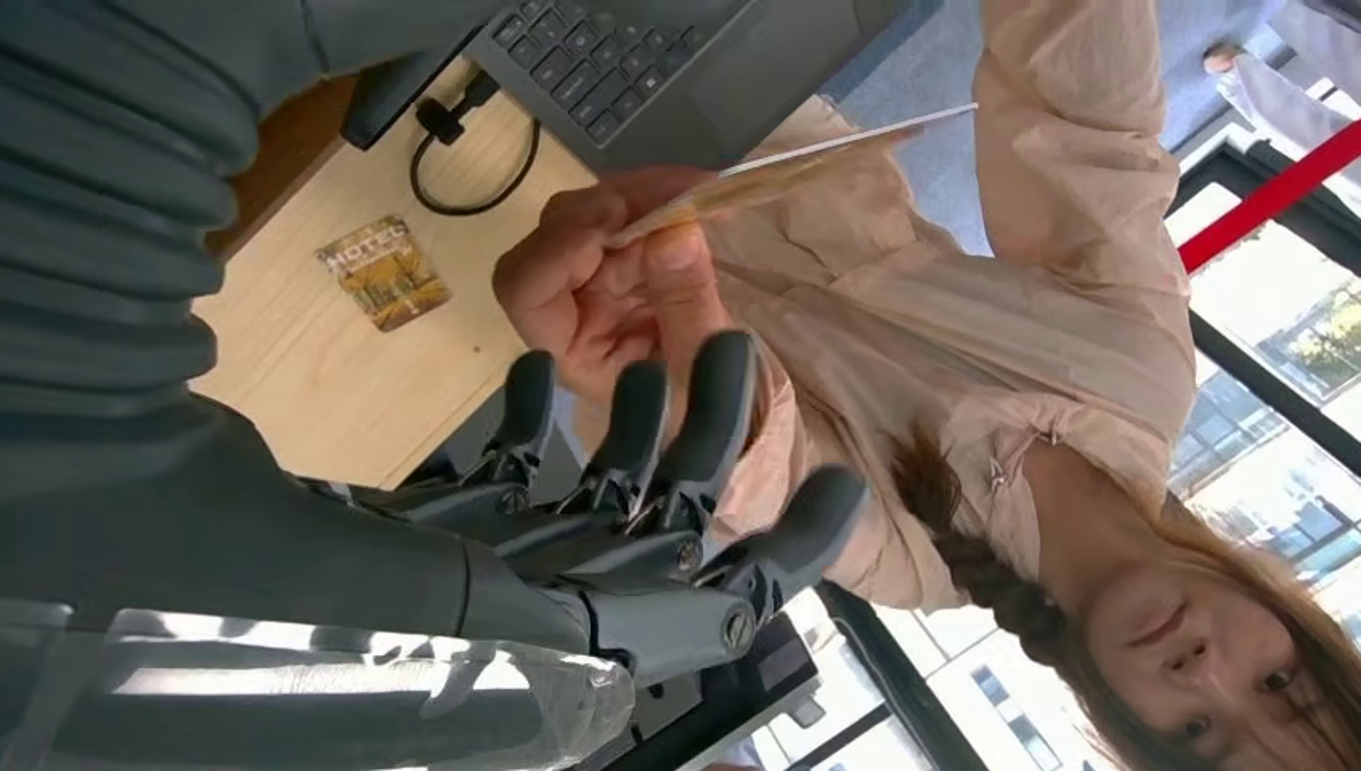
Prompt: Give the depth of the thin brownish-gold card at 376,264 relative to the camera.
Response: about 44.8 centimetres

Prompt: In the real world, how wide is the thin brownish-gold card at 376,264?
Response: about 5.2 centimetres

